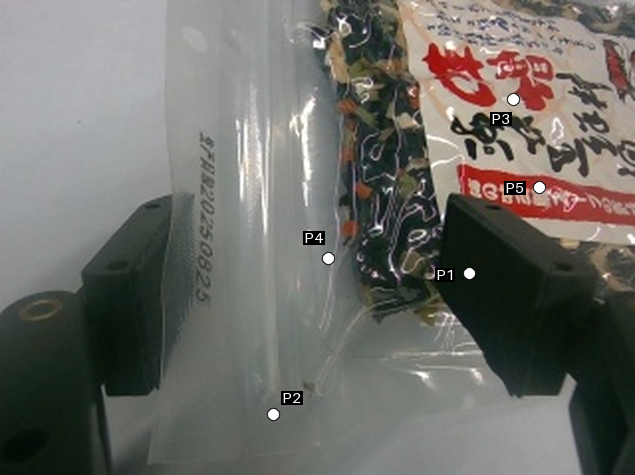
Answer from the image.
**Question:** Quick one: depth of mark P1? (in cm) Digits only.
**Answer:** 9.2

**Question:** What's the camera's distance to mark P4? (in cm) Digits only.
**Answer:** 12.0

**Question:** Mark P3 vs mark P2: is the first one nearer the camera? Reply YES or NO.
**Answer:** NO.

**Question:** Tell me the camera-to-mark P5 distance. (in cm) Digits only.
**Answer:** 12.9

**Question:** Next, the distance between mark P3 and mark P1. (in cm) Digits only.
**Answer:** 8.0

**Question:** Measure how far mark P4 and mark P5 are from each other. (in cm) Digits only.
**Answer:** 6.5

